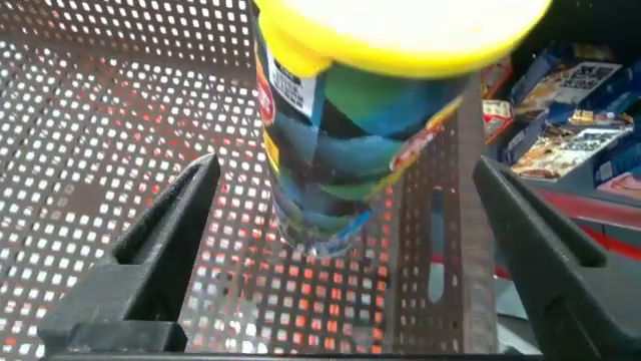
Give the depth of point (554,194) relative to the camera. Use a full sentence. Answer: Point (554,194) sits 0.618 metres from the camera.
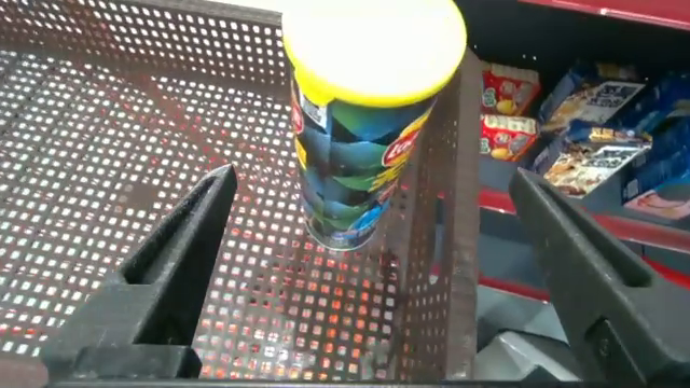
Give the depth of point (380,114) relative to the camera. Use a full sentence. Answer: Point (380,114) sits 0.129 metres from the camera.
